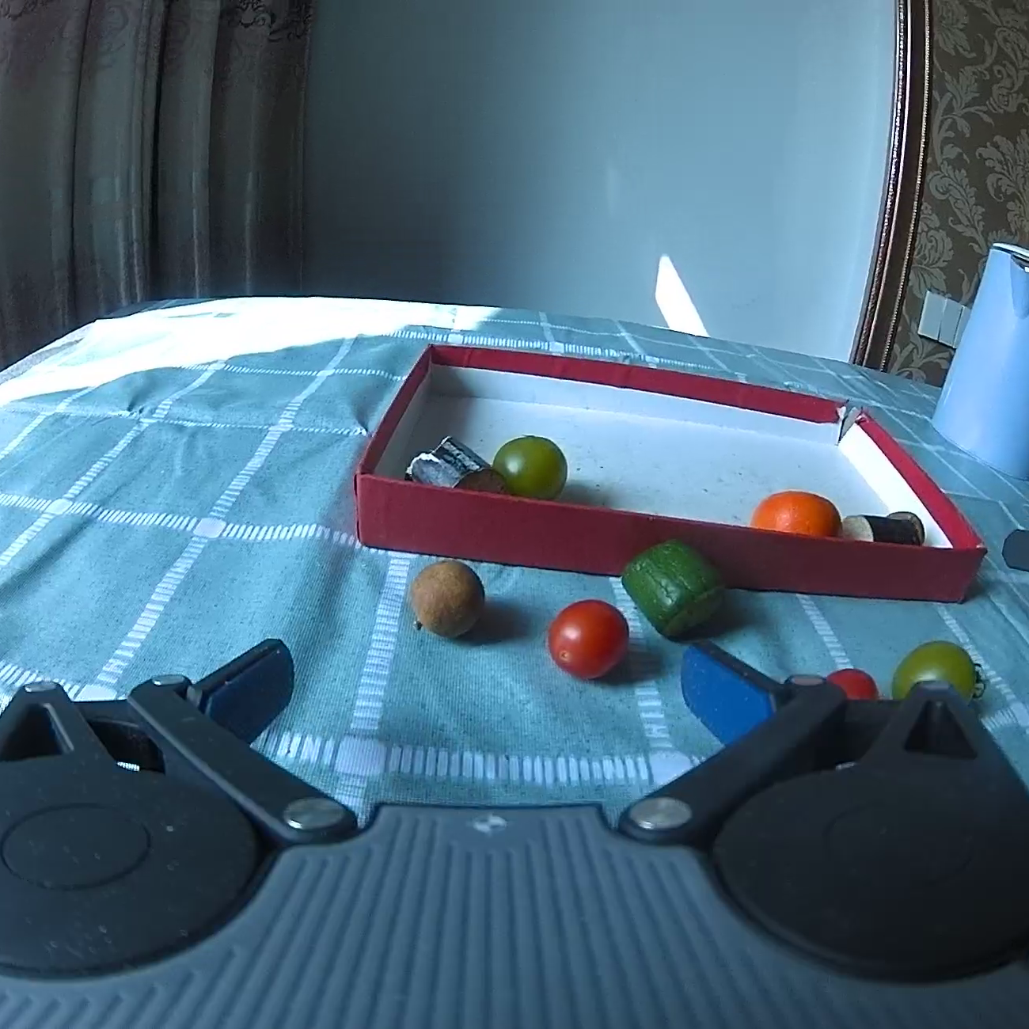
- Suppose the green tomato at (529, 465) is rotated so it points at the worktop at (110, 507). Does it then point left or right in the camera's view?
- left
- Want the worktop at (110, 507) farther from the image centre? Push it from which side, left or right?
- right
